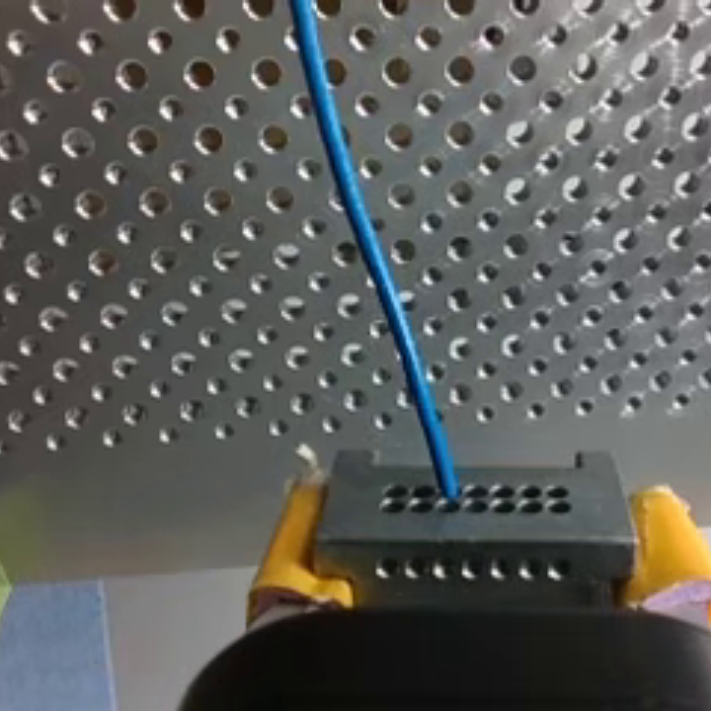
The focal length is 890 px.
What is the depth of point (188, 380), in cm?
32.6
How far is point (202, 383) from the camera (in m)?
0.33
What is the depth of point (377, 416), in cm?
34.5
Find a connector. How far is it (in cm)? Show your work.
Location: (466, 513)
Edges: (318, 528), (629, 532)
Size in the image = sqrt((629 - 318)^2 + (532 - 528)^2) = 311 px
Actual size ≈ 4.1 cm
Distance from the camera = focal length * actual size / size in the image = 890 * 4.1 / 311 = 11.7 cm
